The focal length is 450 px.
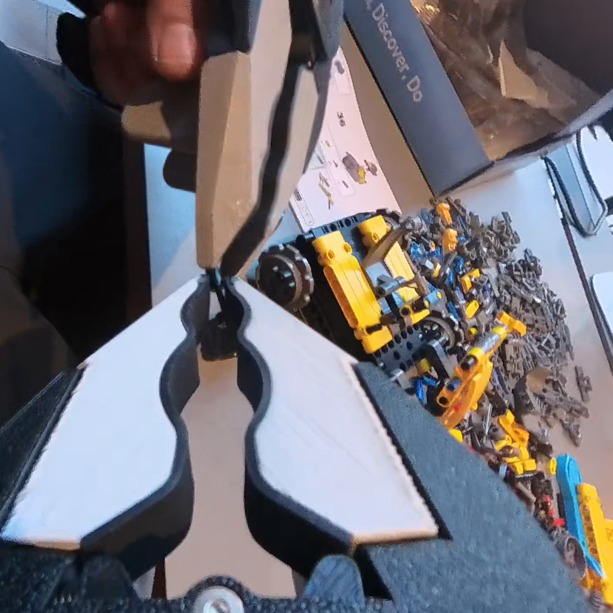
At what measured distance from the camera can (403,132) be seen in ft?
1.511

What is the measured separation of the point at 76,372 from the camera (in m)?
0.087

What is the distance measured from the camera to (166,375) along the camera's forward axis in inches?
3.50

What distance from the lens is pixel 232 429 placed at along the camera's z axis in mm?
230

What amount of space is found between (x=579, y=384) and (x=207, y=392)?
1.465ft

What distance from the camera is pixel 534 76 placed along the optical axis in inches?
19.60

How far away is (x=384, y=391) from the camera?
0.094 metres

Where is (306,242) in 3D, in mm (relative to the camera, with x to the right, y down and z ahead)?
(-4, -37, 271)

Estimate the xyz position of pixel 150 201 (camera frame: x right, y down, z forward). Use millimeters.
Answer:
(-90, -58, 240)

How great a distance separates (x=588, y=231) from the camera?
0.702 meters

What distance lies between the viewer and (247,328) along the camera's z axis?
109 mm

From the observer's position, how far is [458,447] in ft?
0.273

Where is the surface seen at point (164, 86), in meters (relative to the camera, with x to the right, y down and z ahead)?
(-0.054, -0.080, 0.160)
